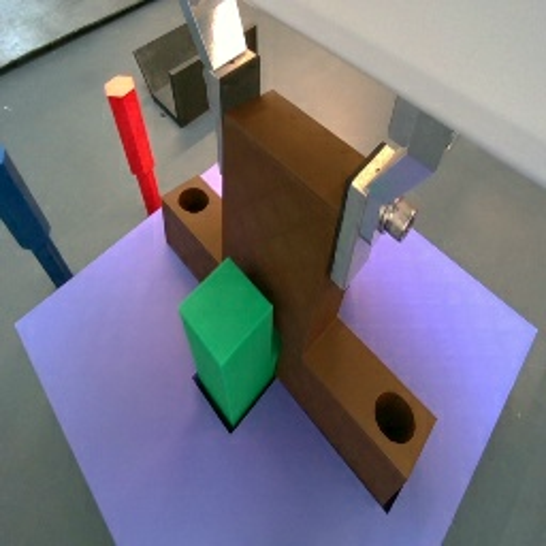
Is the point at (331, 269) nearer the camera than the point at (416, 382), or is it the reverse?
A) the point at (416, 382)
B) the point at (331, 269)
B

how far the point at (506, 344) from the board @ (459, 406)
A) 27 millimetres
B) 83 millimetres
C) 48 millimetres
C

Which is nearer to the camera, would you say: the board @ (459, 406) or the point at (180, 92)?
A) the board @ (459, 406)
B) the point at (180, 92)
A

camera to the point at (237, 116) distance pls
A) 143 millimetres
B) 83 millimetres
A

